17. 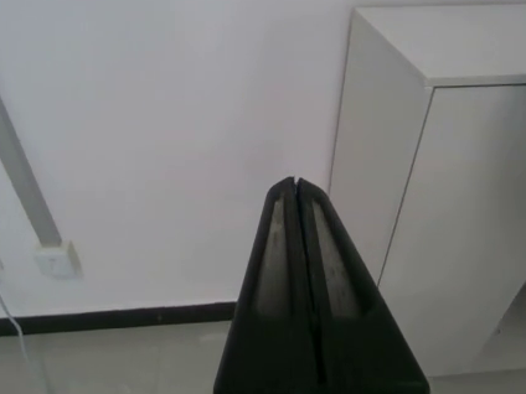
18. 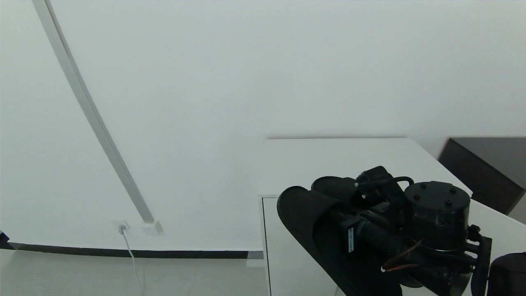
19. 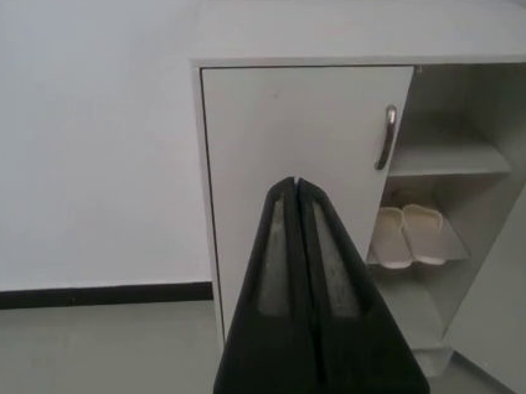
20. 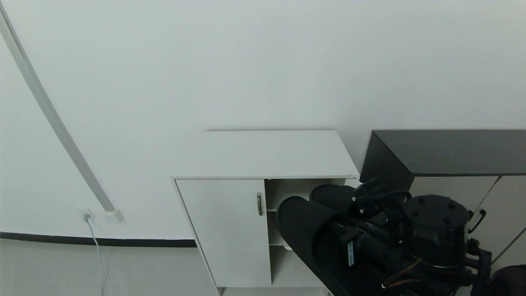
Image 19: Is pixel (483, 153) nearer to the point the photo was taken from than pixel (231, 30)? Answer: no
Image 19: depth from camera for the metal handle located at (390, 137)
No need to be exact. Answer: Close to 47 centimeters.
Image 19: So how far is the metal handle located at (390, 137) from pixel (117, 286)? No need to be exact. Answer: About 77 centimeters, straight-line.
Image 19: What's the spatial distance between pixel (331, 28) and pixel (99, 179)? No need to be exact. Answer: The distance is about 53 centimeters.
